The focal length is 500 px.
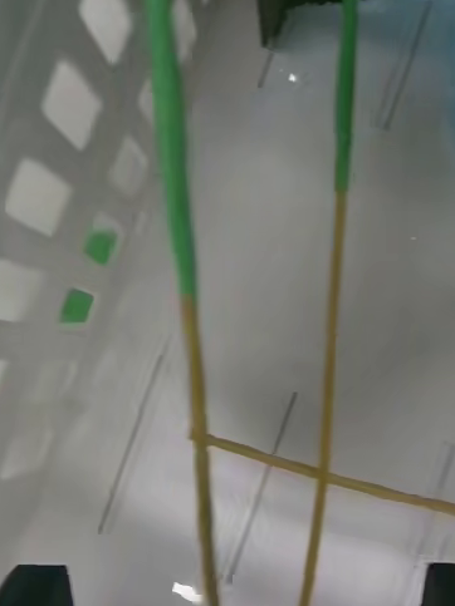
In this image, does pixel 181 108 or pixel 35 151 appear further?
pixel 181 108

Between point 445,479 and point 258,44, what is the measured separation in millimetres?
181

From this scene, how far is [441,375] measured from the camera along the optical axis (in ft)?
0.58

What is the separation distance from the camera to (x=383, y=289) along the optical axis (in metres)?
0.18

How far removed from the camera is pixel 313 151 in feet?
0.63

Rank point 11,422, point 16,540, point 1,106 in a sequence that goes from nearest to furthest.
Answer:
1. point 1,106
2. point 11,422
3. point 16,540

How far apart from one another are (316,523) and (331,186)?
127 millimetres

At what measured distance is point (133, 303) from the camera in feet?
0.62

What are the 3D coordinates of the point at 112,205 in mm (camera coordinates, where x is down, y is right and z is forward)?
(-33, -38, 170)

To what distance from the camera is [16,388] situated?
14.9 cm

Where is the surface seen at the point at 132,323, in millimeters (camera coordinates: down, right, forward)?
(8, -36, 189)

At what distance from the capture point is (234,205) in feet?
0.63

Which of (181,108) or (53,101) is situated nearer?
(53,101)

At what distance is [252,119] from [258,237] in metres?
0.05

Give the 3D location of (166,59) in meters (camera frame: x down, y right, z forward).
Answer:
(-0.082, -0.020, 0.172)

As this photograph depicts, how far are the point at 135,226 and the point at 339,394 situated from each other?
0.326 ft

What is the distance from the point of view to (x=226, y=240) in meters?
0.19

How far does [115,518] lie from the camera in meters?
0.18

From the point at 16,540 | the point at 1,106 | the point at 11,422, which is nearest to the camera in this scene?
the point at 1,106

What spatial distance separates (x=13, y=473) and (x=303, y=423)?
101 mm

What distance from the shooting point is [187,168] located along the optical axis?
194 millimetres

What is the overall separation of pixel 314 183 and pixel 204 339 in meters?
0.07

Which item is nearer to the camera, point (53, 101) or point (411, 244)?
point (53, 101)
